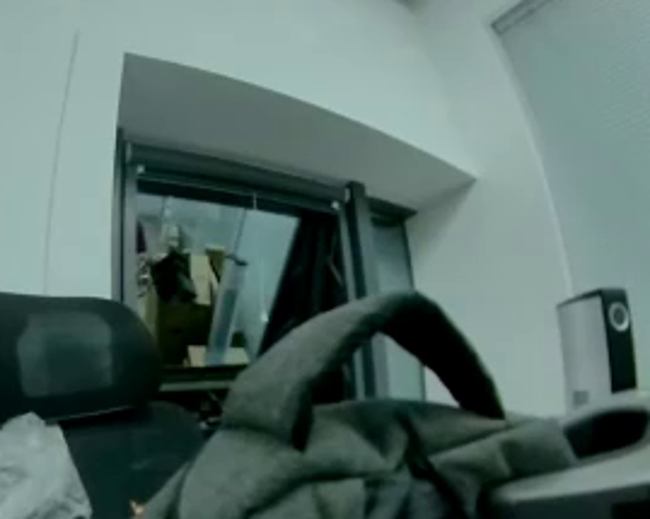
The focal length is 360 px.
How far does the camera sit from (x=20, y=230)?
19.47 inches

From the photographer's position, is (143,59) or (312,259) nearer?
(143,59)

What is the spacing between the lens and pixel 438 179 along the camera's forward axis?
149.2 cm

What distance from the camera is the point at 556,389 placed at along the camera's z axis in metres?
1.130

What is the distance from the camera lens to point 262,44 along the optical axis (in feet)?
3.345

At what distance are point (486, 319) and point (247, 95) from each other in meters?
1.123

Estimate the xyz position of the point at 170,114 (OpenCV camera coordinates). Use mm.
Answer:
(-401, -415, 957)

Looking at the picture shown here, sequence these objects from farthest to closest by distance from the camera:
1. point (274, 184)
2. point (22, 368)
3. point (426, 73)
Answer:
point (426, 73) > point (274, 184) > point (22, 368)

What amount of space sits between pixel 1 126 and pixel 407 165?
3.990ft

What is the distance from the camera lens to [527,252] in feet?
4.303

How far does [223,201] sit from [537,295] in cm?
112.7

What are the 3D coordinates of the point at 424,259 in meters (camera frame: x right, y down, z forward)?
(0.435, -0.008, 1.654)

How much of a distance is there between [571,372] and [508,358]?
1.838ft

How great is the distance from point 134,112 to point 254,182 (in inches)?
17.06

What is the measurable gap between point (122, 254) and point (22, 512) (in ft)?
2.222

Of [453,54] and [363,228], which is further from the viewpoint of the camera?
[453,54]

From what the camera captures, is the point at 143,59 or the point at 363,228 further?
the point at 363,228

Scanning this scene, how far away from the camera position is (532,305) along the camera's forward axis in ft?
4.139

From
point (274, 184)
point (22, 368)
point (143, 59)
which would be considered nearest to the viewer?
point (22, 368)

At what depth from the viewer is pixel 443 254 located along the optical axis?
5.185 feet

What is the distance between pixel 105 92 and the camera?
680 millimetres

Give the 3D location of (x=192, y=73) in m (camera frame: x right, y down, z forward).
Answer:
(-0.301, -0.469, 0.856)

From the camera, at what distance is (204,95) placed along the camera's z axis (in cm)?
92.8
